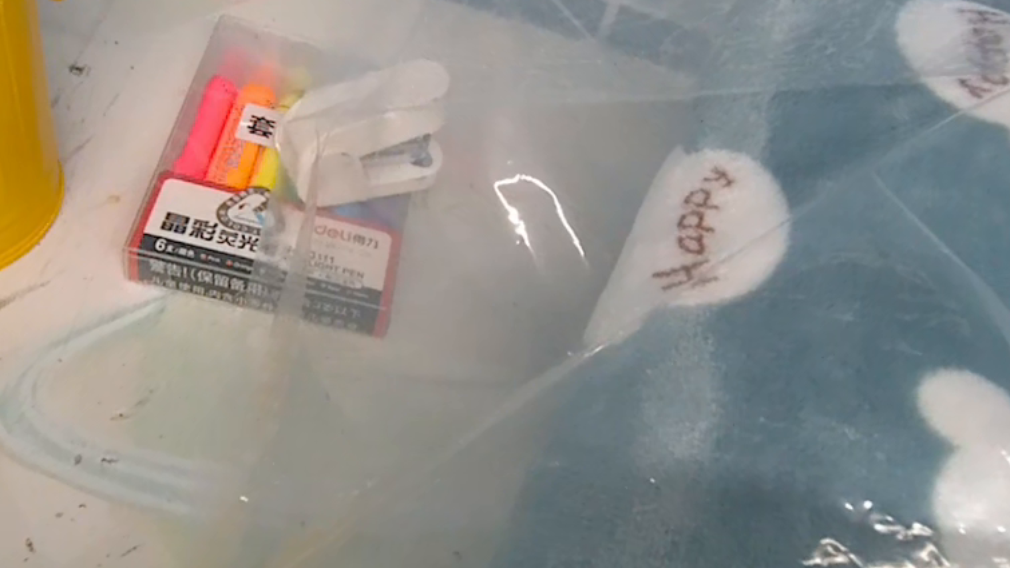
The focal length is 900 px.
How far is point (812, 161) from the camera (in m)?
0.22
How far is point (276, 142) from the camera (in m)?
0.36
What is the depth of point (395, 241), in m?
0.34
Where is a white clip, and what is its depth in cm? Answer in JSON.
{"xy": [356, 131], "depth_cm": 35.7}
